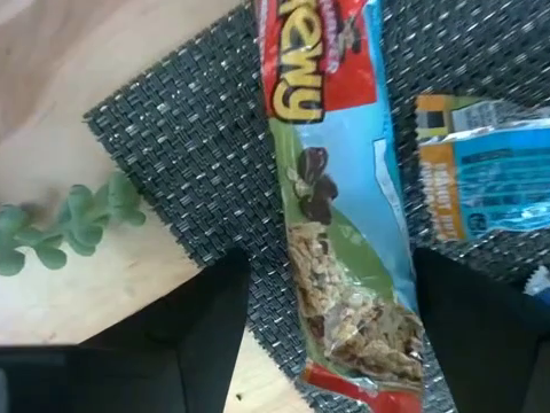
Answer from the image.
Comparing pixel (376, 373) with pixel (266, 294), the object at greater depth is pixel (266, 294).
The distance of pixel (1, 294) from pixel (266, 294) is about 79 mm.
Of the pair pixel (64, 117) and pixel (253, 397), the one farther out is pixel (253, 397).
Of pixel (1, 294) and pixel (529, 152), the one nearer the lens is pixel (529, 152).
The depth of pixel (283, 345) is 121 mm.
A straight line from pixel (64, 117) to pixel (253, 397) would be 104 mm long.
